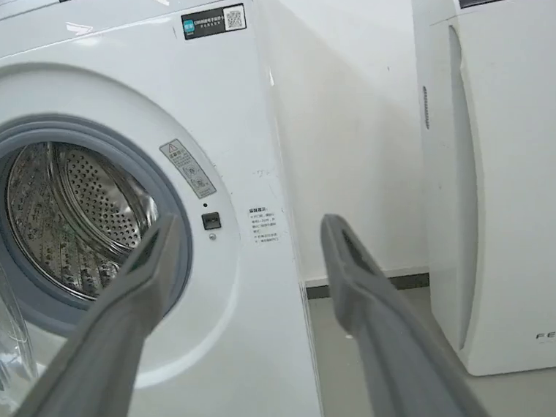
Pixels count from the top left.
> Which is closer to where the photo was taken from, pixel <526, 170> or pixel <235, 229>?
pixel <235, 229>
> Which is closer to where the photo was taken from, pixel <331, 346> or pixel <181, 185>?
pixel <181, 185>
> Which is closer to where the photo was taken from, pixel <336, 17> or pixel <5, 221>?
pixel <5, 221>
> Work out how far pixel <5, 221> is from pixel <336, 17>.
75.7 cm
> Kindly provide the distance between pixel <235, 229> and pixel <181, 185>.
8.8 cm
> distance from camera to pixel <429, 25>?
59.7 cm
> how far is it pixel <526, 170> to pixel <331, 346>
55.6 cm
